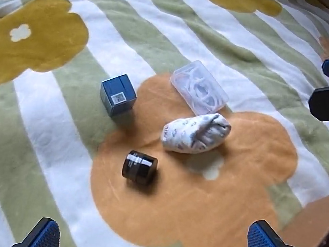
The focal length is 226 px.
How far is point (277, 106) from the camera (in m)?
0.32
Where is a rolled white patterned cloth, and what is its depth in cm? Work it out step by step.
Pixel: (196, 135)
Edge pixels: (160, 140), (231, 129)
Span in the image = sqrt((231 - 160)^2 + (140 - 129)^2) = 72 px
Actual span ≈ 8.8 cm
Depth = focal length * actual span / span in the image = 226 * 8.8 / 72 = 27.6 cm
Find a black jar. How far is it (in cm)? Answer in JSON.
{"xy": [139, 167], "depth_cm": 25.4}
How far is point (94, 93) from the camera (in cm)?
29.8
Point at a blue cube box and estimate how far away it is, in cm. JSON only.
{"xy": [117, 98], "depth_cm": 26.6}
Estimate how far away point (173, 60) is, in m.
0.34
